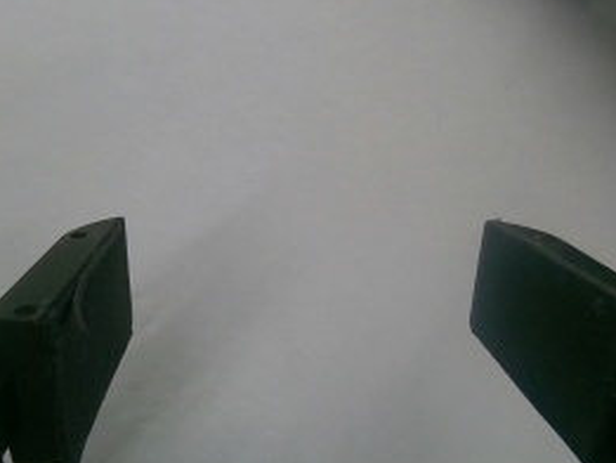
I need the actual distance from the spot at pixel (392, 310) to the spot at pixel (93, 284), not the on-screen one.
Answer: 12.0 centimetres
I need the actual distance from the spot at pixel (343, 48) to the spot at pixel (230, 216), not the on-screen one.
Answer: 10.8 centimetres
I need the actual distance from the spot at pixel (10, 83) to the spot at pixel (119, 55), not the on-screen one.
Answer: 3.9 centimetres
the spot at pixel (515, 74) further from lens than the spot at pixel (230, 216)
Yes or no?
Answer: yes
